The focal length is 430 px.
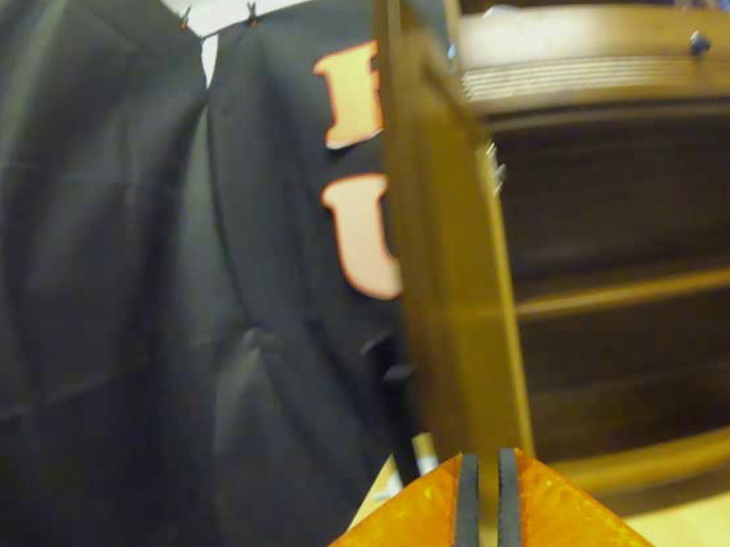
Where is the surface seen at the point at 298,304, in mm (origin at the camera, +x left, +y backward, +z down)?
(174, -1077, 89)

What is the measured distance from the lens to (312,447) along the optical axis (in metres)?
1.02

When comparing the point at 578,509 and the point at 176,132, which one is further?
the point at 176,132

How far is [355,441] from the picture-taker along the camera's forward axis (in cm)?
112.1

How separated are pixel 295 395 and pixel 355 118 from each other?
30.52 inches

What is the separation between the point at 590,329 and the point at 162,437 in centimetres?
87.6

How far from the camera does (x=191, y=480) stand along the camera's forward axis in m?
0.74

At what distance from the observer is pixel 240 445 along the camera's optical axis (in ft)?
2.85

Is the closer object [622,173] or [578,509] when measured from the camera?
[578,509]

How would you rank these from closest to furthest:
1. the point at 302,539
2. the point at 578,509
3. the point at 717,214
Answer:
the point at 578,509 < the point at 717,214 < the point at 302,539

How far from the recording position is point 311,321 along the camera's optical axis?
1091mm

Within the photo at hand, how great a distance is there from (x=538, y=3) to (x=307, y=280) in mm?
935

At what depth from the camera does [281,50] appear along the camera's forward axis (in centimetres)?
102.5

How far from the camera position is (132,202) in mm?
770

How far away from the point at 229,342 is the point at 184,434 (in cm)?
26.4

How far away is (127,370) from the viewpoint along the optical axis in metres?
0.69

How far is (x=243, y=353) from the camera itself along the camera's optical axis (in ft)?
3.14

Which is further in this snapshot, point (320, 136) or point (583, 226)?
point (320, 136)

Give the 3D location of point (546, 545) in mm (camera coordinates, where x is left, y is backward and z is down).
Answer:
(-34, -69, 69)

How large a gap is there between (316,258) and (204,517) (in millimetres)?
752

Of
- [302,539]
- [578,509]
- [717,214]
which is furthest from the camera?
[302,539]

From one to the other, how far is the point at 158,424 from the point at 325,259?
23.22 inches

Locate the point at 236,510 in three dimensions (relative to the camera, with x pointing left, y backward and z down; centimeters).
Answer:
(33.7, -79.6, 59.6)
